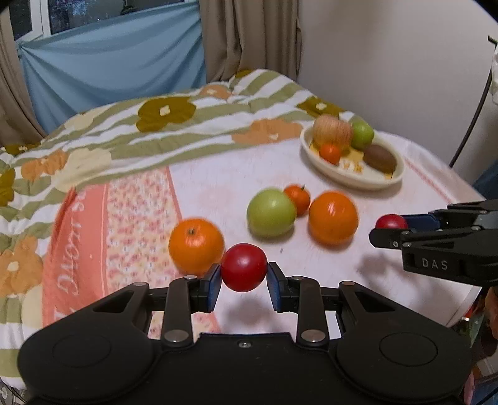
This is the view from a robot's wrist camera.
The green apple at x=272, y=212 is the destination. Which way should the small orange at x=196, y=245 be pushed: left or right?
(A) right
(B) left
A
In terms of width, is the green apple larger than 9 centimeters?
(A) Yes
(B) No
B
